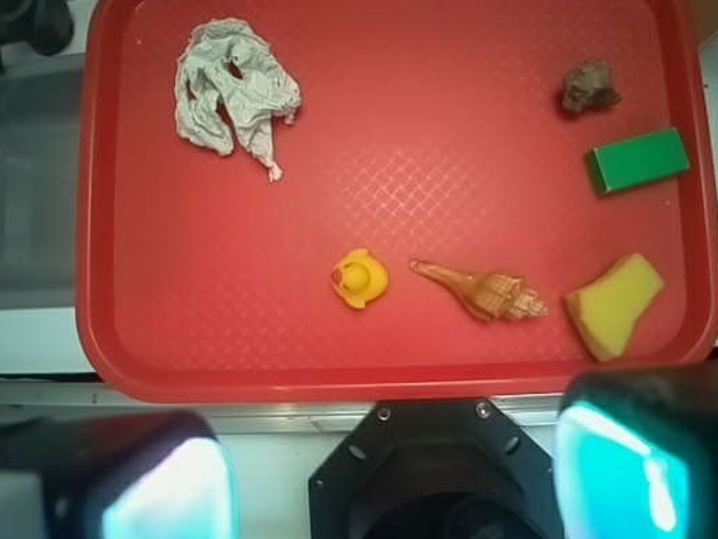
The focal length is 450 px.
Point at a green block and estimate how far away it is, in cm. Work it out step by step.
Location: (636, 162)
Endpoints: (631, 139), (643, 184)
Size in the image = sqrt((643 - 631)^2 + (184 - 139)^2) = 47 px
Physical size: about 3.0 cm
Depth = focal length * physical size / size in the image = 450 * 3.0 / 47 = 28.7 cm
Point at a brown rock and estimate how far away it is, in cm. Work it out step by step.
Location: (588, 86)
Endpoints: (561, 98), (611, 79)
Size in the image = sqrt((611 - 561)^2 + (98 - 79)^2) = 53 px
Physical size: about 3.2 cm
Depth = focal length * physical size / size in the image = 450 * 3.2 / 53 = 27.2 cm
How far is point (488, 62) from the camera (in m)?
0.30
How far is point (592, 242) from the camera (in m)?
0.29
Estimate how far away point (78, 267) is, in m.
0.27
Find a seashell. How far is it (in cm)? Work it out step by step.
Location: (486, 289)
Endpoints: (474, 316), (480, 274)
Size in the image = sqrt((480 - 474)^2 + (316 - 274)^2) = 42 px
Physical size: about 2.6 cm
Depth = focal length * physical size / size in the image = 450 * 2.6 / 42 = 27.9 cm
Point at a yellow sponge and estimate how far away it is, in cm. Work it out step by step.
Location: (616, 305)
Endpoints: (580, 334), (663, 279)
Size in the image = sqrt((663 - 580)^2 + (334 - 279)^2) = 100 px
Physical size: about 6.4 cm
Depth = focal length * physical size / size in the image = 450 * 6.4 / 100 = 28.8 cm
